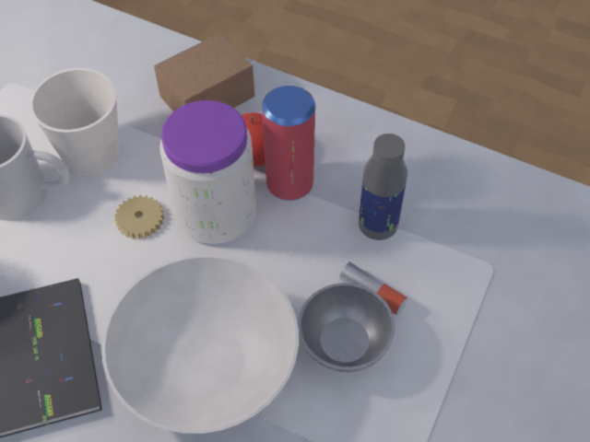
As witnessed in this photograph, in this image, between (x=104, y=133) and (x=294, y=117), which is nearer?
(x=294, y=117)

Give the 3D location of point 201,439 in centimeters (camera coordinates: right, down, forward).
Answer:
(-8.6, 20.2, 76.1)

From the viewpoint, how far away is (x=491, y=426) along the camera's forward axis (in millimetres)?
767

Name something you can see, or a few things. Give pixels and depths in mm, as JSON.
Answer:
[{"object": "bottle", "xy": [383, 188], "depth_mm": 804}, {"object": "bowl", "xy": [346, 327], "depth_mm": 819}]

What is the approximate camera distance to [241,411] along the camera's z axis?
751 mm

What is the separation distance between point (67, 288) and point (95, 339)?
0.062 meters

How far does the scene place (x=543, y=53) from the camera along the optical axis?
7.584 feet

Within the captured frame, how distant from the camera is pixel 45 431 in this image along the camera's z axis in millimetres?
766

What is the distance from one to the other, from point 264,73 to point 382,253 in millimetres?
294

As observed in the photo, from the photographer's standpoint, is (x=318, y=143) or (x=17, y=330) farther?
(x=318, y=143)

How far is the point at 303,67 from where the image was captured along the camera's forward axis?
2285 mm

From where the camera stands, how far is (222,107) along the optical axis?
80.5 cm

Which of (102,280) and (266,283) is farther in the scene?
(102,280)

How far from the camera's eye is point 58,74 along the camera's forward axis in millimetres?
891

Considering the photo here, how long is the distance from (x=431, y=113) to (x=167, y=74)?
4.425ft

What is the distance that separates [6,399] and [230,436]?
0.698ft

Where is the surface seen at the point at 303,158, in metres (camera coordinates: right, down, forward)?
(0.009, -0.064, 0.852)

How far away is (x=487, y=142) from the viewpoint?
2.134m
